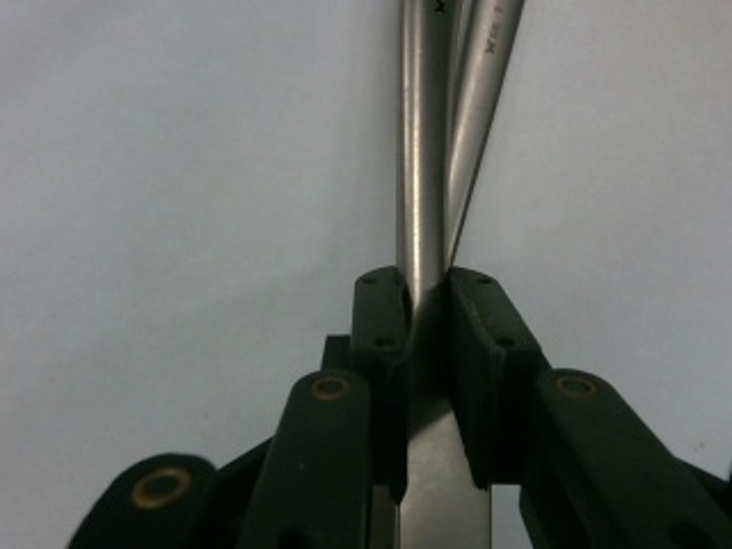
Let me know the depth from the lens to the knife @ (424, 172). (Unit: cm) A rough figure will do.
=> 9cm, roughly.
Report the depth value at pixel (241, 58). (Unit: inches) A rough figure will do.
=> The camera is 5in from pixel (241, 58).
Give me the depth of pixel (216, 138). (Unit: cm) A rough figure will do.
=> Somewhere near 12cm.
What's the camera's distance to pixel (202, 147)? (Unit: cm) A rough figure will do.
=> Roughly 12cm from the viewpoint.
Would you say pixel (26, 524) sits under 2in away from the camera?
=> No.
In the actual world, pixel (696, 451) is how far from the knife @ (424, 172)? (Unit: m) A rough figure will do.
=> Just about 0.10m.
